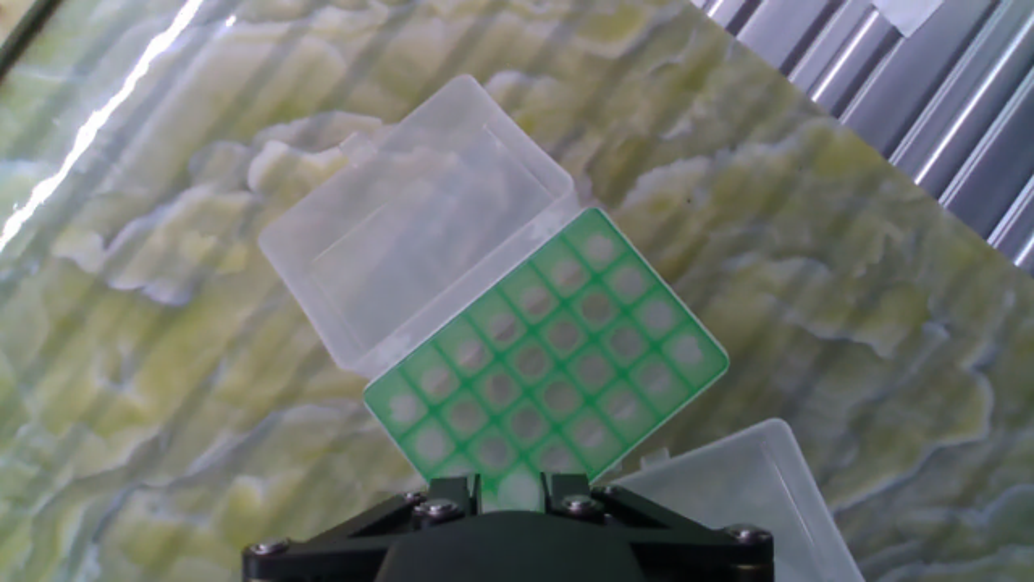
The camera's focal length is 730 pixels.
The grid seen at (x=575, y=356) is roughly 8.4 cm across.
